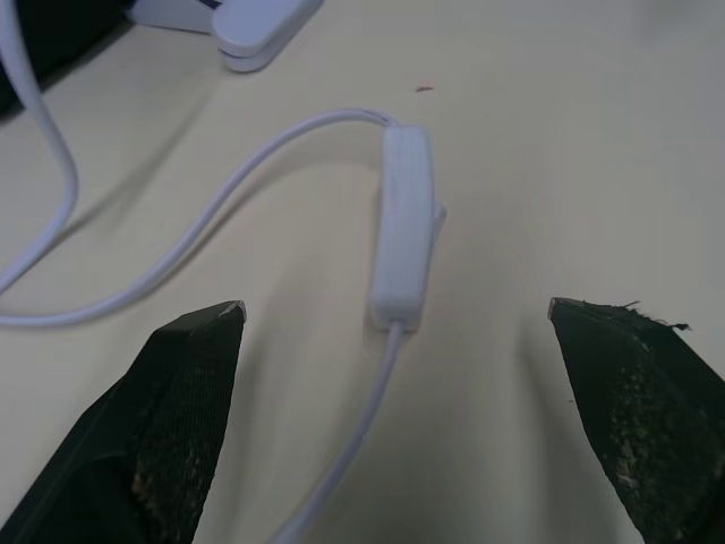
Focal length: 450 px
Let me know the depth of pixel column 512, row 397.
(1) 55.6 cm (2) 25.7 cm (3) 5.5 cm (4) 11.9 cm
(4) 11.9 cm
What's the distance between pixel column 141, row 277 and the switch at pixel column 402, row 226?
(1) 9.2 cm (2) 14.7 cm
(1) 9.2 cm
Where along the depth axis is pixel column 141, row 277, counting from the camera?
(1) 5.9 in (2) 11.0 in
(1) 5.9 in
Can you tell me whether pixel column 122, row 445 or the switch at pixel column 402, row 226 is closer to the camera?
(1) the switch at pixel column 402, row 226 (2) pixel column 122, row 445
(2) pixel column 122, row 445
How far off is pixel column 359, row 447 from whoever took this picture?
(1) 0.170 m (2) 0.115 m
(2) 0.115 m
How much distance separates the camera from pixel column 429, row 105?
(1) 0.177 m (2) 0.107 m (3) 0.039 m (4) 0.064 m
(1) 0.177 m
